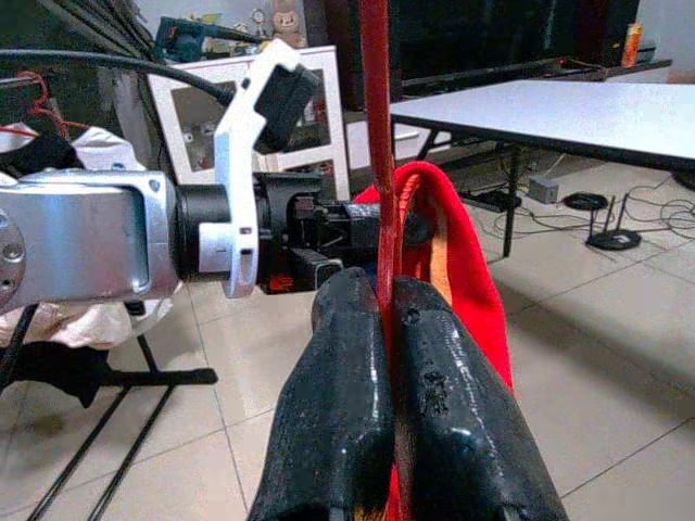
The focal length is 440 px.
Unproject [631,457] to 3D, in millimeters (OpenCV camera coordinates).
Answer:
(574, 410, 884)

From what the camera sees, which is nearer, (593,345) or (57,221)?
(57,221)

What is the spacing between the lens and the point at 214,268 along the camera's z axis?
0.198m

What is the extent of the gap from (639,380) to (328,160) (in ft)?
4.103

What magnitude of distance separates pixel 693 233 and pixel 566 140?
3.940 feet

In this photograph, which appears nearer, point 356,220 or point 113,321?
point 356,220

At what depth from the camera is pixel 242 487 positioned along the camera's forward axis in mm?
939

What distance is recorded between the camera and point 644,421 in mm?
940

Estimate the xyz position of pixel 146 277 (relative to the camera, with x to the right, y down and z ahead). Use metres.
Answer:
(-0.089, 0.010, 0.191)

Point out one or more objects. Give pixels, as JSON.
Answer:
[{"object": "red hanger", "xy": [378, 140]}]

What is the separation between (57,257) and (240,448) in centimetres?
96.2

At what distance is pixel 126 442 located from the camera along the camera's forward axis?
1.076m

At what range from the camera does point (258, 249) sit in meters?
0.199

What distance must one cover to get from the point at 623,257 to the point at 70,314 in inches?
64.08

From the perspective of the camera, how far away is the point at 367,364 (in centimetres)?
6.3

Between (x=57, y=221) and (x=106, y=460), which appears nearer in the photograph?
(x=57, y=221)

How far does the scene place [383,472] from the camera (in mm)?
56

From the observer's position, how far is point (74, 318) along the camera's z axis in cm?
83.7
